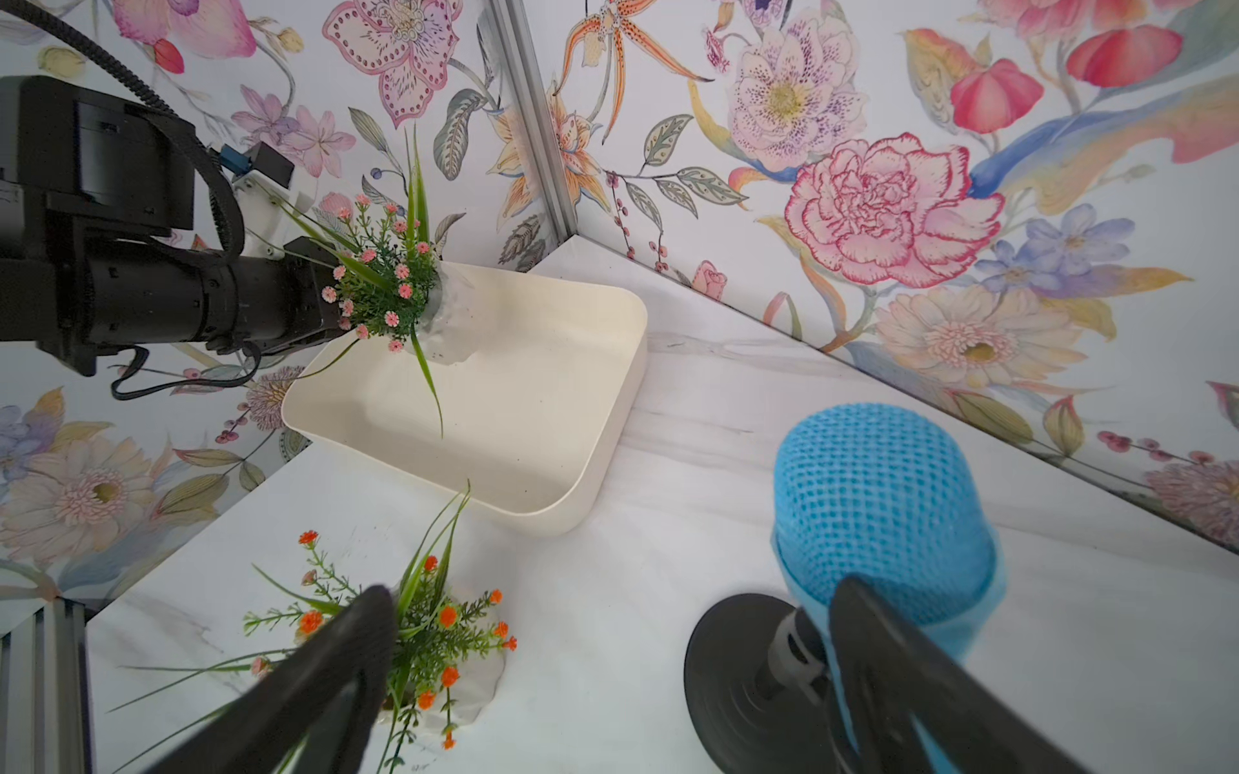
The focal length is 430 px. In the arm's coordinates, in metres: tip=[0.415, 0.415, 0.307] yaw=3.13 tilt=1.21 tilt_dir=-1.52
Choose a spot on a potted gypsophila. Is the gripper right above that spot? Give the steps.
Potted gypsophila: at (445, 630)
Where the gripper would land: (674, 740)
Gap right in the picture ≈ -0.118 m
Gap up in the picture ≈ 0.037 m
Picture right, in the arm's axes = (cos(yaw), sin(yaw)) = (cos(3.13), sin(3.13)) = (-1.000, 0.012)
Picture up, in the arm's axes = (-sin(yaw), cos(yaw)) = (-0.012, -1.000)
Move = gap right × picture right + gap up × picture up = -0.118 × (-1.000, 0.012) + 0.037 × (-0.012, -1.000) = (0.118, -0.038) m
Goal = tip + move = (0.415, 0.415) + (0.118, -0.038) = (0.533, 0.377) m
Length of the move = √(0.118² + (-0.038)²) = 0.124 m
Lined up (within 0.02 m)? 0.124 ≥ 0.02, so no
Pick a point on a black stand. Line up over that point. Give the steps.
Black stand: at (763, 734)
Where the gripper would land: (674, 740)
Gap right in the picture ≈ 0.059 m
Gap up in the picture ≈ 0.002 m
Picture right, in the arm's axes = (cos(yaw), sin(yaw)) = (cos(3.13), sin(3.13)) = (-1.000, 0.012)
Picture up, in the arm's axes = (-sin(yaw), cos(yaw)) = (-0.012, -1.000)
Move = gap right × picture right + gap up × picture up = 0.059 × (-1.000, 0.012) + 0.002 × (-0.012, -1.000) = (-0.059, -0.001) m
Goal = tip + move = (0.415, 0.415) + (-0.059, -0.001) = (0.356, 0.414) m
Length of the move = √((-0.059)² + (-0.001)²) = 0.059 m
Already lined up (within 0.02 m)? 0.059 ≥ 0.02, so no
